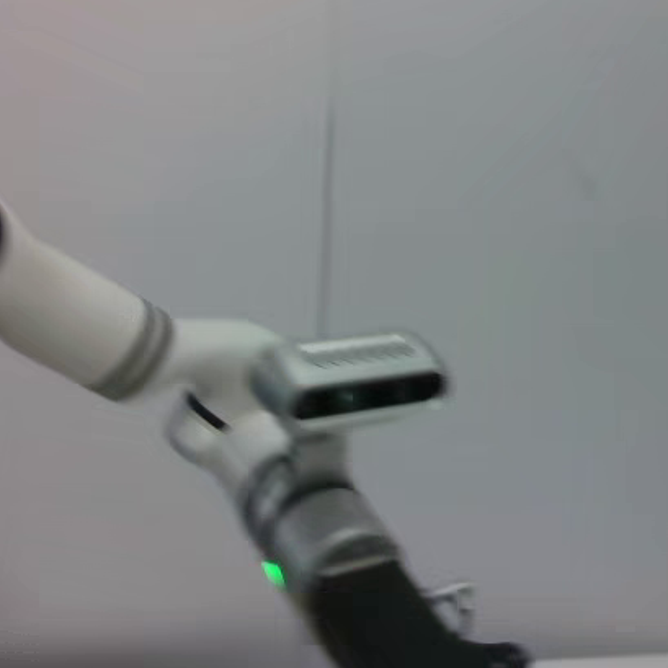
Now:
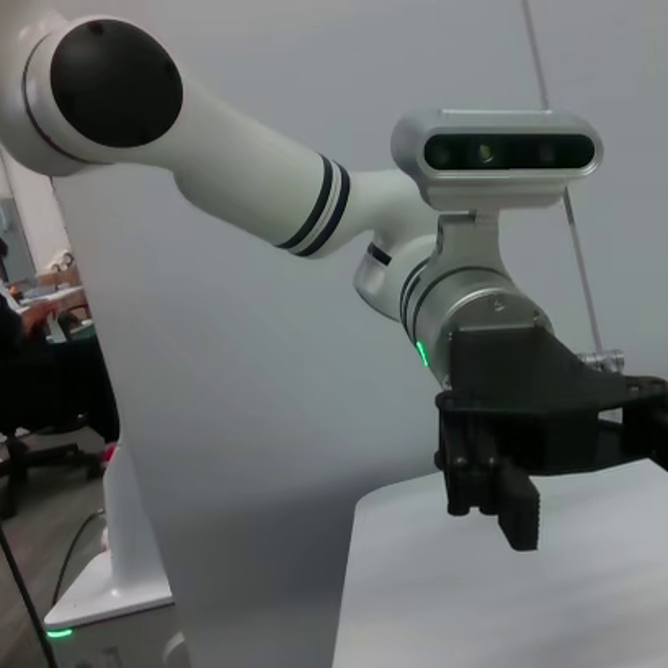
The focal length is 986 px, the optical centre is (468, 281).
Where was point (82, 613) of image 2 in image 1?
out of view
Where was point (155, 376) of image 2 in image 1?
out of view
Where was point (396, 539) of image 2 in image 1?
out of view
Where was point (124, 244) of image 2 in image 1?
out of view
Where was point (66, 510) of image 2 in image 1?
out of view
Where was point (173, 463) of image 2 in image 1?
out of view
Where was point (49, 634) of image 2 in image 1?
out of view
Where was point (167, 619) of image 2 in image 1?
out of view
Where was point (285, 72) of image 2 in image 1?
[80, 253]
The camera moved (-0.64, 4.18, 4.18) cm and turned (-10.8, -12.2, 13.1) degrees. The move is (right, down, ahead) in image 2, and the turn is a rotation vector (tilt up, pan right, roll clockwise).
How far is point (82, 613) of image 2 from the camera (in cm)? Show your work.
Same point in image 1: out of view, so can't triangulate
Depth by eye: about 217.7 cm
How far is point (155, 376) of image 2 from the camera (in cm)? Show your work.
Same point in image 1: out of view, so can't triangulate
Depth by eye: about 80.7 cm
